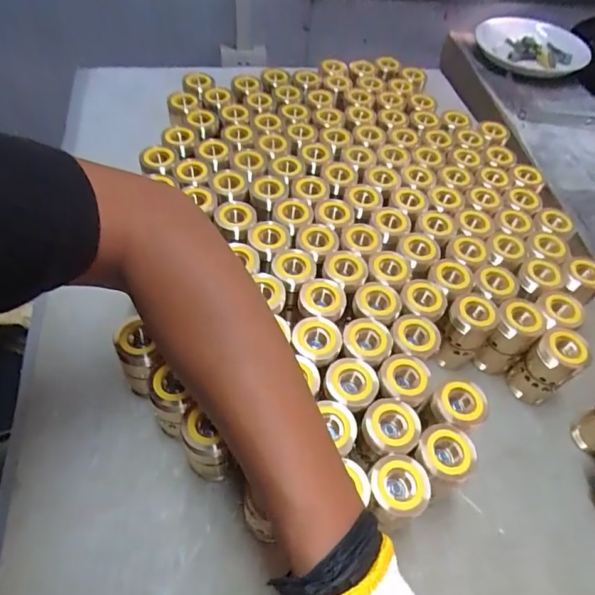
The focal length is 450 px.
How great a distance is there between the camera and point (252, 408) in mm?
226

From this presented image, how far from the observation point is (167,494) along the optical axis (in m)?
0.343

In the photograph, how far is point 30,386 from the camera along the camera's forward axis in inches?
15.02

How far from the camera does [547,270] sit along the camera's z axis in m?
0.439

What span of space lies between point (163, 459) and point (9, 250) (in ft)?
0.661

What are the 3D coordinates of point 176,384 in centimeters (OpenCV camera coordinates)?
(-9.2, 6.6, 34.3)

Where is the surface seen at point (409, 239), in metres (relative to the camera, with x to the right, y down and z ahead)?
(0.110, -0.057, 0.443)

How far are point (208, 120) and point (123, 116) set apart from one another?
0.856 feet

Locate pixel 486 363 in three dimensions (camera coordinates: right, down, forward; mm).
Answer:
(187, 66, 444)

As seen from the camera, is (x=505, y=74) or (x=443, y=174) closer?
(x=443, y=174)

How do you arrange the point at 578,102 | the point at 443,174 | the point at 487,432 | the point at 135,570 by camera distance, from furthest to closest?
the point at 578,102, the point at 443,174, the point at 487,432, the point at 135,570

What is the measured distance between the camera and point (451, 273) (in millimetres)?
422

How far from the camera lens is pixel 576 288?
1.456 ft

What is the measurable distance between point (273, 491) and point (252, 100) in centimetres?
47.8

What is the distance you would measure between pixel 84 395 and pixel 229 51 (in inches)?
28.67

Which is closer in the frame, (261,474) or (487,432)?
(261,474)

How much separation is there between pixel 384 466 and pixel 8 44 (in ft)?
2.703

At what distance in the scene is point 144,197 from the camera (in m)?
0.268

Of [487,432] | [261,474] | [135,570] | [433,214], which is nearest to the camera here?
[261,474]

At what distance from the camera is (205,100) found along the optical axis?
546mm

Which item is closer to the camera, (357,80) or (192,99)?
(192,99)

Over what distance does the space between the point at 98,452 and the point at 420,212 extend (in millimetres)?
373

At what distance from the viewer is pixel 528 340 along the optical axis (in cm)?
39.9
